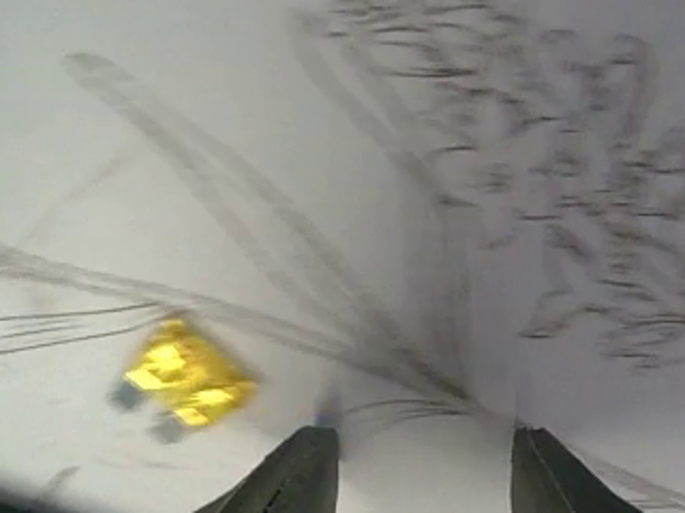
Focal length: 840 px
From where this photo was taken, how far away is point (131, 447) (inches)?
~6.0 in
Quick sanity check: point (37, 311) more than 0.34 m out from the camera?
no
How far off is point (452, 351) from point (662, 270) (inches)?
~1.5 in
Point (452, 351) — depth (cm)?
~14.4 cm
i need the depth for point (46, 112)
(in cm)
~13.2 cm
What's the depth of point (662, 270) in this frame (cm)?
~13.7 cm
